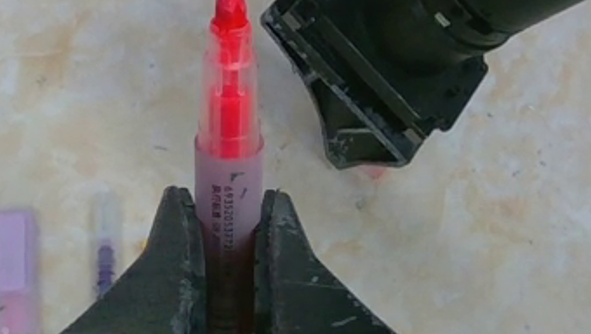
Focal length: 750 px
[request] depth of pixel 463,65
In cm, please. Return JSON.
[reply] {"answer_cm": 36.9}
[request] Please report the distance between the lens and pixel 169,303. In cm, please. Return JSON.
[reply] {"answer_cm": 9.0}
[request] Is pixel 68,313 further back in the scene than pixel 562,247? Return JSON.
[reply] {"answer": false}
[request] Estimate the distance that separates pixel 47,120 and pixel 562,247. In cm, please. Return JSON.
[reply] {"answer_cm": 30.8}
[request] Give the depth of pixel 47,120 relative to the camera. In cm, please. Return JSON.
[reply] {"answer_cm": 42.4}
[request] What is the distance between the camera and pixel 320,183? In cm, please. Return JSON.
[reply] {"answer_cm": 44.1}
